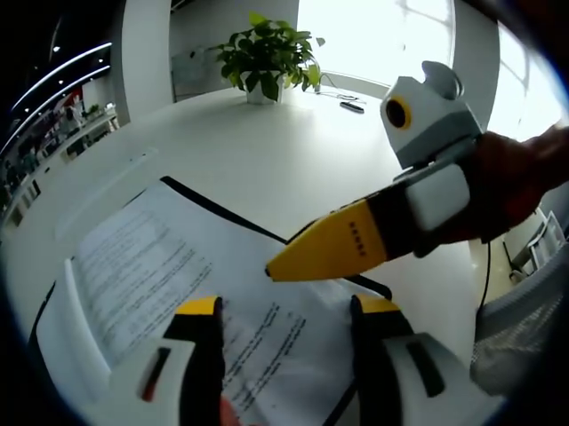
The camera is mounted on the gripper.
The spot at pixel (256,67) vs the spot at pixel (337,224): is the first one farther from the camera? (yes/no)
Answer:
yes
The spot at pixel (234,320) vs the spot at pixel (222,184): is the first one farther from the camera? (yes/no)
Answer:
no
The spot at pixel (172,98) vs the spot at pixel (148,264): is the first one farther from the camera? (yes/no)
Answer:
yes
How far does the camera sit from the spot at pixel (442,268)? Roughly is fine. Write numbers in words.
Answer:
fifteen centimetres
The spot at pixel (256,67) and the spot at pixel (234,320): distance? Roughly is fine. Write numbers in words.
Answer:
sixty-three centimetres
